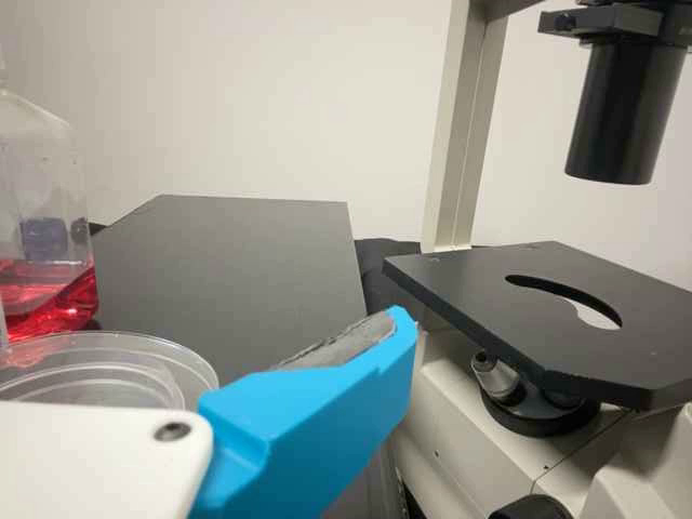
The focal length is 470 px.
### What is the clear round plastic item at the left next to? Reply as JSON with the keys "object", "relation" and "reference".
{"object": "clear round plastic item", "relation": "next to", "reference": "bottle of red liquid"}

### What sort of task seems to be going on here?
Lab work, probably handling samples at a microscope

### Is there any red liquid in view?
Yes, there is.

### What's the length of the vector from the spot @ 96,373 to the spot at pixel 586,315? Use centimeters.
29.7 cm

